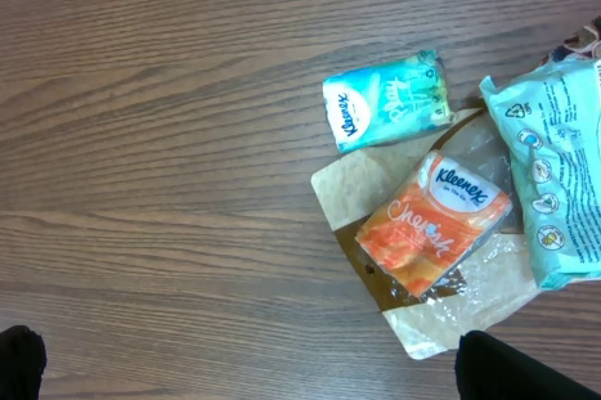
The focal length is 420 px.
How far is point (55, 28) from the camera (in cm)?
36.0
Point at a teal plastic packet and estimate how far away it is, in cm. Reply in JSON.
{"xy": [385, 100], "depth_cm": 26.2}
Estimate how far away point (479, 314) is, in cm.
27.8
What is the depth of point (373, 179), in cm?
28.2
